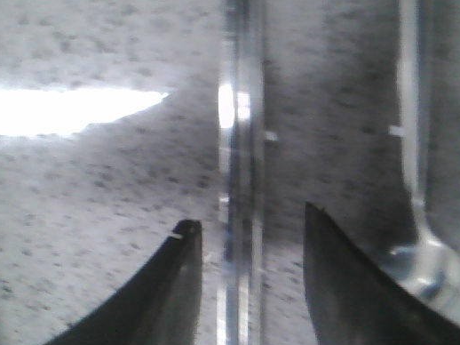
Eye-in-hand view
pre-approach TCP alignment for the spoon seen at 415,106:
Right by 2 in; up by 1 in.
the paired chopsticks seen at 240,106 forward separation from the fingertips along the gripper's pointing direction:
1 in.
the spoon seen at 415,106 observed depth:
5 in.
